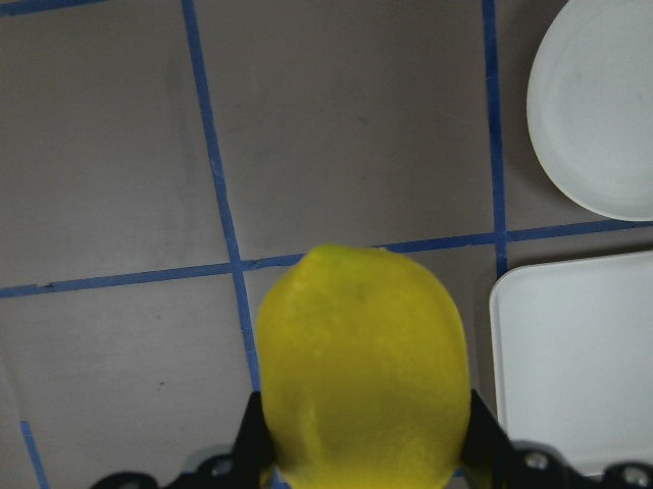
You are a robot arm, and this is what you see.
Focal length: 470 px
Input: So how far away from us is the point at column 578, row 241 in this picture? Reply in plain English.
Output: The point at column 578, row 241 lies at roughly 0.416 metres from the camera.
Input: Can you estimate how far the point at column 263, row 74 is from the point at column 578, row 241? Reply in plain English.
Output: A string stretched from the point at column 578, row 241 to the point at column 263, row 74 would measure 0.308 metres.
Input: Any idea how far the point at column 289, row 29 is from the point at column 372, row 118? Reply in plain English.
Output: The distance separating the point at column 289, row 29 and the point at column 372, row 118 is roughly 0.098 metres.
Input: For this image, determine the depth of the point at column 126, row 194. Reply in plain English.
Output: The range from the camera to the point at column 126, row 194 is 0.418 metres.
